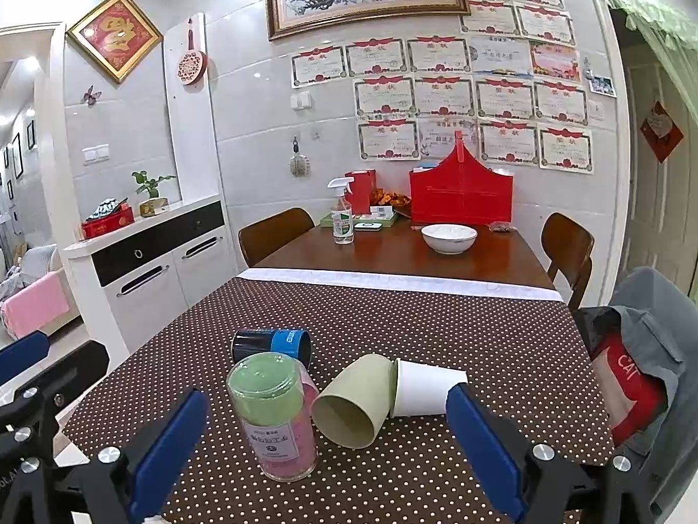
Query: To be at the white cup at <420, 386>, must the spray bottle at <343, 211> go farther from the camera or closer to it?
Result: Closer
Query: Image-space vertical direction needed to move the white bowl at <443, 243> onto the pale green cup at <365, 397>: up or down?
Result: Down
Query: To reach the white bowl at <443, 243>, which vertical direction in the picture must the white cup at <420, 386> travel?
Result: Up
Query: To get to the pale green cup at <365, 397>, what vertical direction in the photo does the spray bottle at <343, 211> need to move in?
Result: Down
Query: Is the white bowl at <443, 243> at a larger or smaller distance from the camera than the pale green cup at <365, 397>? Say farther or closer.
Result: Farther
